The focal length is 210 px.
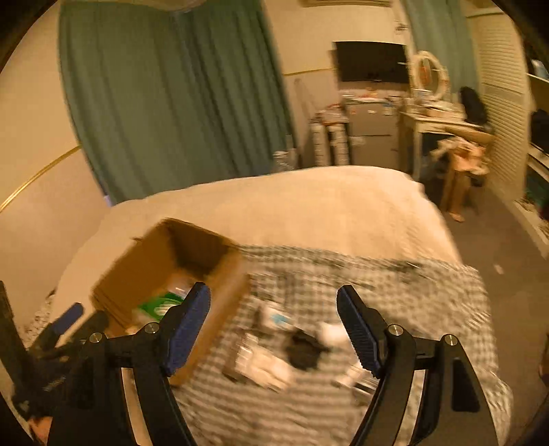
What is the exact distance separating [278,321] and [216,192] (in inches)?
20.16

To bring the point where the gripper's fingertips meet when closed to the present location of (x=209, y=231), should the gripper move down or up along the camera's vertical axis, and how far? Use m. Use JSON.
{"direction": "up", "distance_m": 0.032}

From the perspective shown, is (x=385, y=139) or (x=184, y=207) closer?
(x=184, y=207)

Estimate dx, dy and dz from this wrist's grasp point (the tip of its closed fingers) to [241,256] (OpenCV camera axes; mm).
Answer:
(-60, 13, 252)

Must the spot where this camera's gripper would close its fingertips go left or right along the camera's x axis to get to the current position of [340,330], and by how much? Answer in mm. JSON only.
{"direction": "right", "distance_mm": 110}

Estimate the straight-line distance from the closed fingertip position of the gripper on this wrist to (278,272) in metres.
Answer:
0.330

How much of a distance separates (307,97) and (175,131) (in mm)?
1308

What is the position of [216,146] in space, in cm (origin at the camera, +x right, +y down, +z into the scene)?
(-66.6, -96.4, 226.0)

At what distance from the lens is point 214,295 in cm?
32.2

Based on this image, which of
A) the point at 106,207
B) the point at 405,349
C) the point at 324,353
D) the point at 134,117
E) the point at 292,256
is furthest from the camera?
the point at 134,117

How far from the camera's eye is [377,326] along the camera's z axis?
8.0cm

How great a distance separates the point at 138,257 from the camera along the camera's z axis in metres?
0.406

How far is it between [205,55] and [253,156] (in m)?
1.386

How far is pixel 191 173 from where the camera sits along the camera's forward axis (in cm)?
183.4

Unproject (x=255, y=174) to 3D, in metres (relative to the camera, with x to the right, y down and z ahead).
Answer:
(-0.225, -0.675, 2.535)

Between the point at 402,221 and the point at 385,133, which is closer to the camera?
the point at 402,221

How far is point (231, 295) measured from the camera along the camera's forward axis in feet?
1.216

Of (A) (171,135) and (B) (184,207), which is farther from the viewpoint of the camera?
(A) (171,135)

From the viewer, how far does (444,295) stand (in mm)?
291

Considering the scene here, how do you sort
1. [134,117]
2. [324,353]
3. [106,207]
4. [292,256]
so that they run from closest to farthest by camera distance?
[324,353] < [292,256] < [106,207] < [134,117]

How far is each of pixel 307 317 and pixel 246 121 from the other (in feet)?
7.399

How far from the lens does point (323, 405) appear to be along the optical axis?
236 millimetres

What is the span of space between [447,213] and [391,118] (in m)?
0.944

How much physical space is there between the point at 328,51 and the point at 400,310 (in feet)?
7.198

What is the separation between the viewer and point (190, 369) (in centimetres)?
29.7

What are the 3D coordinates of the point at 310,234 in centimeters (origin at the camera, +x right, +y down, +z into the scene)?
(8.4, 1.1, 48.7)

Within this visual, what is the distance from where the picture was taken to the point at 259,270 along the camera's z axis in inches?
18.55
